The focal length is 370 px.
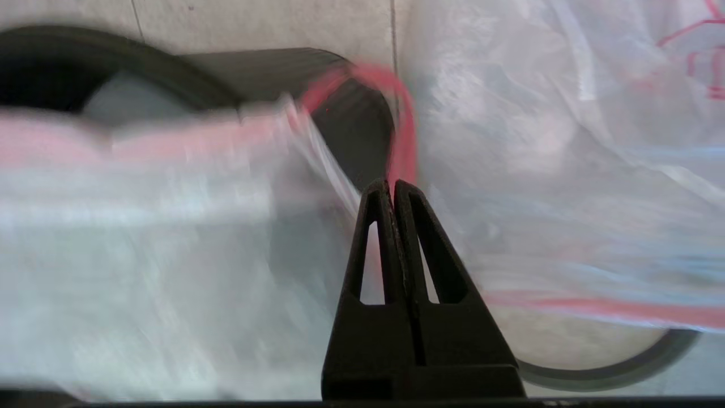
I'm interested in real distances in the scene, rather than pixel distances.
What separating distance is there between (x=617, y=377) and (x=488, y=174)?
336 millimetres

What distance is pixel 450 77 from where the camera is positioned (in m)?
0.296

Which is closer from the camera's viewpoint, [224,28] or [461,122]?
[461,122]

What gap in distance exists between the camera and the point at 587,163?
0.843 ft

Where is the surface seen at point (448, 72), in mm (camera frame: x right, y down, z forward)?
(68, -107, 295)

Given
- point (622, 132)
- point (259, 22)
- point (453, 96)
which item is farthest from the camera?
point (259, 22)

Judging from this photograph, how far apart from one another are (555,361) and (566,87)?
35.8cm

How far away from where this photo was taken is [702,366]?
1.339ft

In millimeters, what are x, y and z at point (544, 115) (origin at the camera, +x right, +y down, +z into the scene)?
(134, -66, 271)

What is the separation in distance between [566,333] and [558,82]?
1.043ft

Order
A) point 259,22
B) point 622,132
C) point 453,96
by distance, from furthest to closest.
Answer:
point 259,22
point 453,96
point 622,132

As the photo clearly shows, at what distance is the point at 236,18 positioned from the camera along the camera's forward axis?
0.391 m

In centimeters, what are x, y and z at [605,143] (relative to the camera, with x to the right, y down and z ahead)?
(16.5, -4.1, 24.7)

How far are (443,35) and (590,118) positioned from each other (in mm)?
126

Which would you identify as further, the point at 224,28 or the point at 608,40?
the point at 224,28

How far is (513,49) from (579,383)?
1.350ft

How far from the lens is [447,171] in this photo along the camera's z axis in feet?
1.028

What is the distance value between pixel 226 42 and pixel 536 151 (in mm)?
343

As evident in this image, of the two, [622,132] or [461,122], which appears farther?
[461,122]

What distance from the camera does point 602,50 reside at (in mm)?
242

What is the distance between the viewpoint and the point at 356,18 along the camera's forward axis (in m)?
0.358

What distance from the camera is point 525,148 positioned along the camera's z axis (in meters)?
0.281

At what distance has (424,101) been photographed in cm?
30.9
